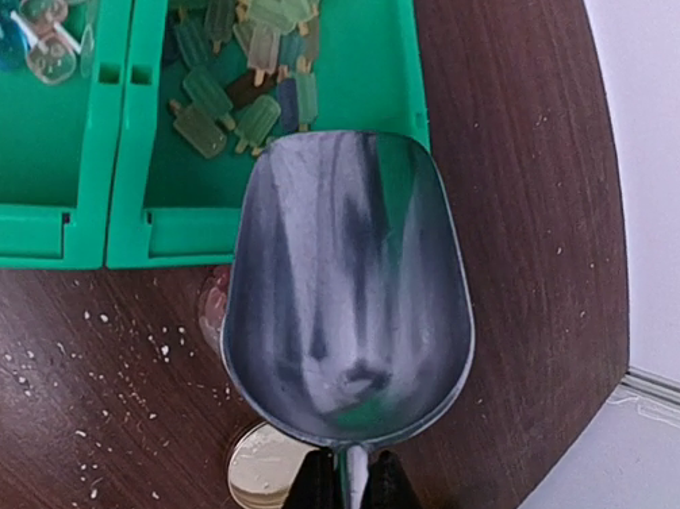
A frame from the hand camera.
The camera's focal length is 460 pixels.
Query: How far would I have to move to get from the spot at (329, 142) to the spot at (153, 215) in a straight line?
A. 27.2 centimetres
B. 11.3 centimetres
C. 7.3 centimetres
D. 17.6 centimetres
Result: C. 7.3 centimetres
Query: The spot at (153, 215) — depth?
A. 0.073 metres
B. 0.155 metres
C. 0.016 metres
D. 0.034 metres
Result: B. 0.155 metres
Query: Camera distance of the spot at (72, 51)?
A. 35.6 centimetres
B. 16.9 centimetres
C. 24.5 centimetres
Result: B. 16.9 centimetres
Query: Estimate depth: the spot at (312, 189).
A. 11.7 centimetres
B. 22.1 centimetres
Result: A. 11.7 centimetres
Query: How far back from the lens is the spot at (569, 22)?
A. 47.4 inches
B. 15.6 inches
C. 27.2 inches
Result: B. 15.6 inches
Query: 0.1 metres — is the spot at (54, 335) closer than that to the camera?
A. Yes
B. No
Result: B. No
